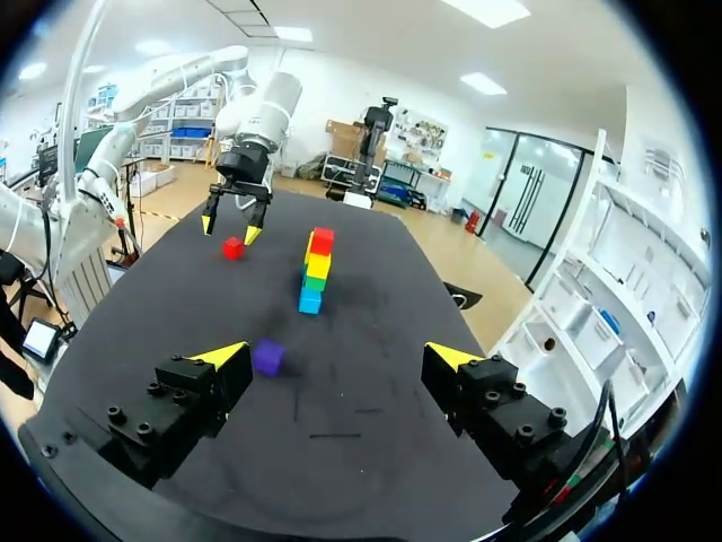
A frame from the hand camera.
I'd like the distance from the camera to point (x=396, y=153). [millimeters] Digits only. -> 4234
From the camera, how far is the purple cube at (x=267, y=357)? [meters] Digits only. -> 0.246
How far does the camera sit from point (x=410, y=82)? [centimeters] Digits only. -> 349.7
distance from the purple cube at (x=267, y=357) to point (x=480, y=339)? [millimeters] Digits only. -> 1911
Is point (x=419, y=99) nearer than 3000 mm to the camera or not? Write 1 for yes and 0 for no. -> 0
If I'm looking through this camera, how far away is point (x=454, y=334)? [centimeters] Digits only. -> 39.7
